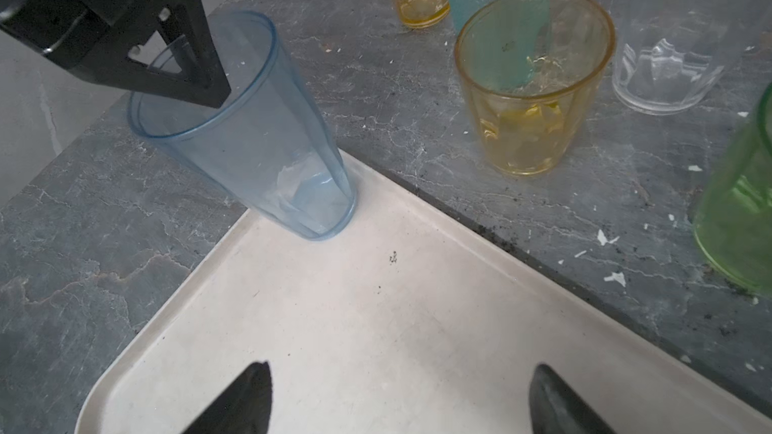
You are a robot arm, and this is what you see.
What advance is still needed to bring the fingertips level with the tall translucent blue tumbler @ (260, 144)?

9.7 centimetres

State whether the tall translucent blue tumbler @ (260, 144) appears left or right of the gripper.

left

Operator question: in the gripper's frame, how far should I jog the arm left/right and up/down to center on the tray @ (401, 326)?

0.4 centimetres right and 8.9 centimetres down

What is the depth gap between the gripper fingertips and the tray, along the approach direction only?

9.7 centimetres

